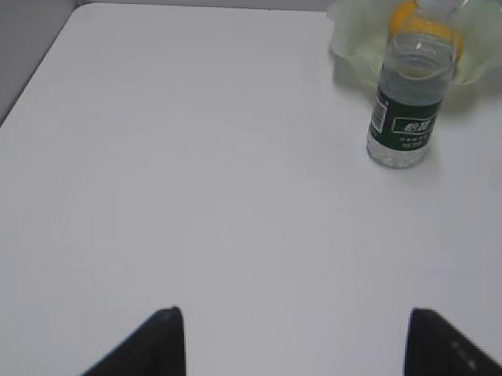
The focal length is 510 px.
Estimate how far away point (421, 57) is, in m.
0.41
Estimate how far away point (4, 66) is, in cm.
52.2
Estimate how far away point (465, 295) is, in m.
0.40
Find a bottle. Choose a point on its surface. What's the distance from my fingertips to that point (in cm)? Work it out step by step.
Where the fingertips would meet: pixel (291, 342), depth: about 12.0 cm
Bottle: pixel (420, 56), depth: about 41.1 cm
Forward = object depth - fingertip depth = 41.1 - 12.0 = 29.1 cm
Right of the fingertips: about 10.9 cm
Down from the fingertips: about -15.5 cm
Distance = sqrt(forward^2 + right^2 + down^2) = sqrt(29.1^2 + 10.9^2 + (-15.5)^2) = 34.7 cm
